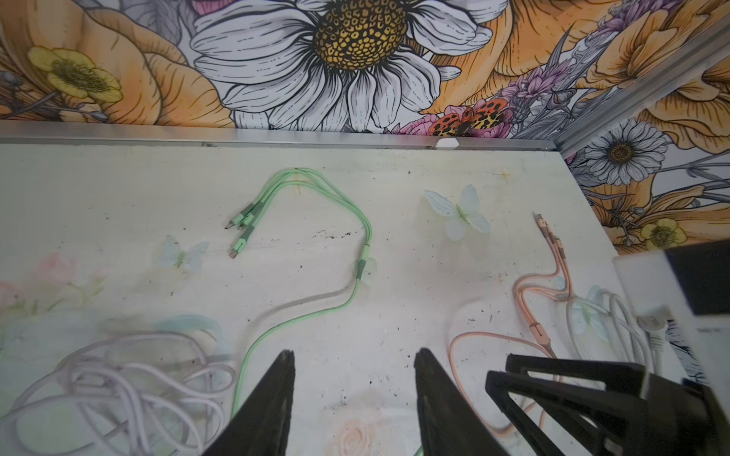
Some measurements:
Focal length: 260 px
**Question:** Estimate the camera's range to pixel (320, 47).
**Answer:** Depth: 29 centimetres.

**Question:** Camera-to-pixel (460, 348) range?
**Answer:** Estimated at 31 centimetres.

**Question:** Tell me which of pixel (238, 233) and pixel (355, 129) is more distant from the lens.
**Answer:** Pixel (355, 129), by depth.

**Question:** For this image, determine the depth of pixel (440, 182).
**Answer:** Around 41 centimetres.

**Question:** What's the camera depth reading for pixel (506, 154)?
**Answer:** 50 centimetres or so.

**Question:** Quick check: how far is pixel (320, 47) from pixel (460, 348)?
**Answer:** About 37 centimetres apart.

**Question:** What's the depth to pixel (155, 264)?
**Answer:** 25 centimetres.

